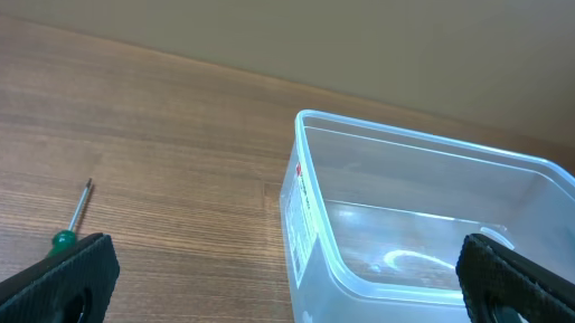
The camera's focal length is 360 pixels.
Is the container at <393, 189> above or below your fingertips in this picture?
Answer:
Above.
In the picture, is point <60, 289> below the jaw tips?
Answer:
Yes.
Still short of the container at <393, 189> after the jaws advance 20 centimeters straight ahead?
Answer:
Yes.
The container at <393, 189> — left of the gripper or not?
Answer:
No.
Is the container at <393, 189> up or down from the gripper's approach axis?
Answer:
Down.
